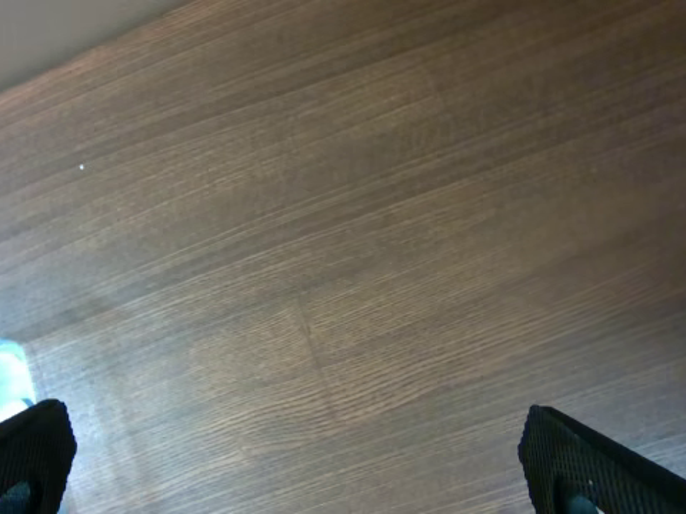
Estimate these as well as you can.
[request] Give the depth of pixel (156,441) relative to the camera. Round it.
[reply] 34 cm
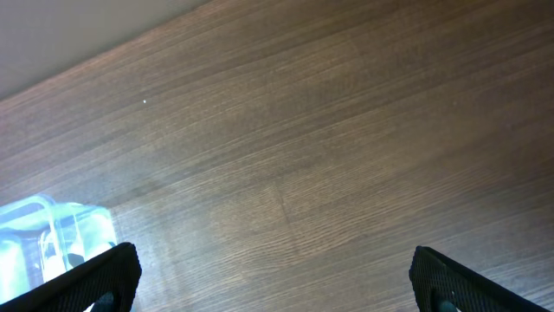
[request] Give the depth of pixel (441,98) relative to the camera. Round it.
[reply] 35 cm
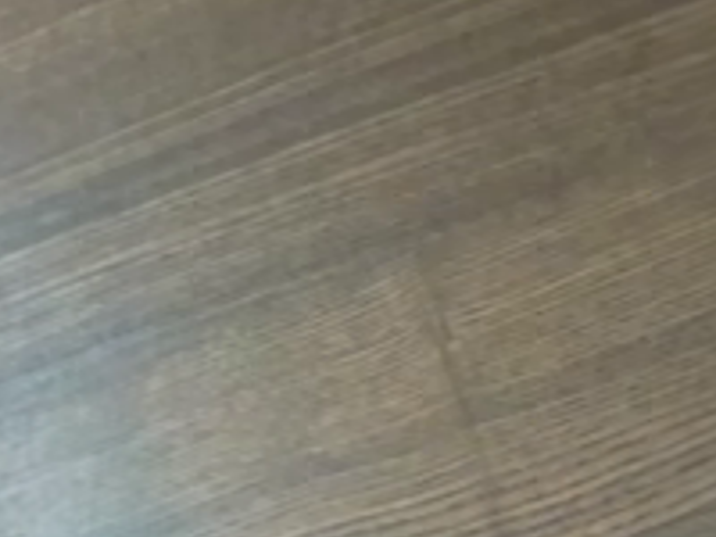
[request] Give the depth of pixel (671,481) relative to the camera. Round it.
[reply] 34 cm
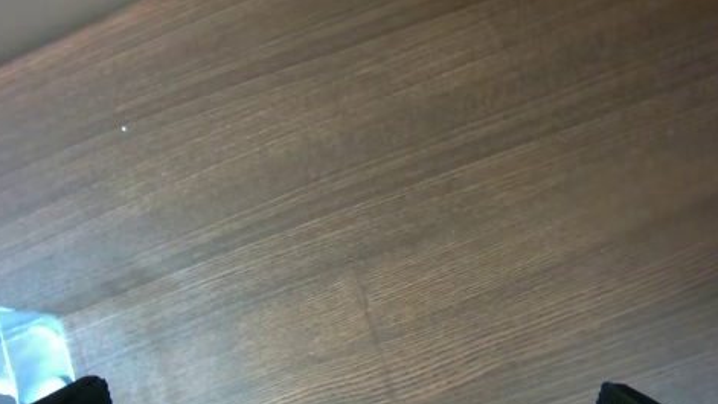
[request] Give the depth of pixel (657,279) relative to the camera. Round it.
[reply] 33 cm
